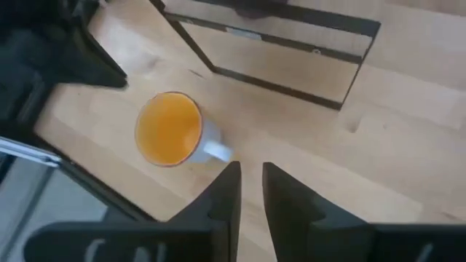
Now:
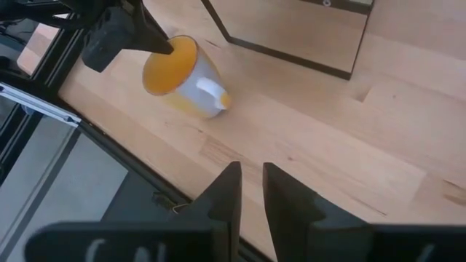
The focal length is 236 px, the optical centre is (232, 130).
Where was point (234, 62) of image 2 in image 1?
[220, 94]
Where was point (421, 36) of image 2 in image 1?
[406, 64]
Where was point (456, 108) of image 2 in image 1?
[446, 137]
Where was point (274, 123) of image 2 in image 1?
[266, 157]
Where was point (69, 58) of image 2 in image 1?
[43, 90]
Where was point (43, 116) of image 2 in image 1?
[16, 159]
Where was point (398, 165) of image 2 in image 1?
[395, 198]
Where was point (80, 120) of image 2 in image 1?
[60, 159]
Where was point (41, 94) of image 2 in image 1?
[14, 133]
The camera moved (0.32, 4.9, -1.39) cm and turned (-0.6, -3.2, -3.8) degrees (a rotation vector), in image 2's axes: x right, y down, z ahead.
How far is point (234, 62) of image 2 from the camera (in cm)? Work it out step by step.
In image 1: (220, 94)
Lens distortion: small
With the camera's turn undone = (220, 94) rotated by (0.6, 3.2, 3.8) degrees = (236, 91)
Disparity in y = 91 - 62 = 29 px
Pixels from centre = 91 - 130 = -39 px
Depth = (focal length × move down - pixels from centre × move ahead) / disparity = (236 × 4.9 - (-39) × (-1.39)) / 29 = (1156.4 - 54.21) / 29 = 1102.19 / 29 = 38.0 cm
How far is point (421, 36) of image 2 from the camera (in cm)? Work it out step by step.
In image 1: (406, 64)
Lens distortion: small
With the camera's turn undone = (406, 64) rotated by (0.6, 3.2, 3.8) degrees = (432, 71)
Disparity in y = 71 - 36 = 35 px
Pixels from centre = 71 - 130 = -59 px
Depth = (focal length × move down - pixels from centre × move ahead) / disparity = (236 × 4.9 - (-59) × (-1.39)) / 35 = (1156.4 - 82.01) / 35 = 1074.39 / 35 = 30.7 cm
